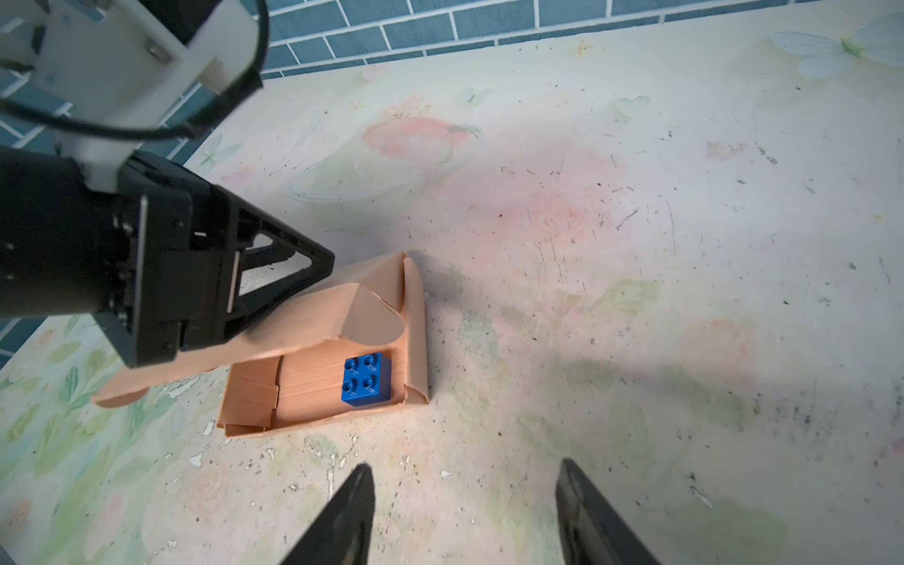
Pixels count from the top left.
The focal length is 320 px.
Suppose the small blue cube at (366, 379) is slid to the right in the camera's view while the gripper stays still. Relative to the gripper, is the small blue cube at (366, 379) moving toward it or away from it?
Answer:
toward it
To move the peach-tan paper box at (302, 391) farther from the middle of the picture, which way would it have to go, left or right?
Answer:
left
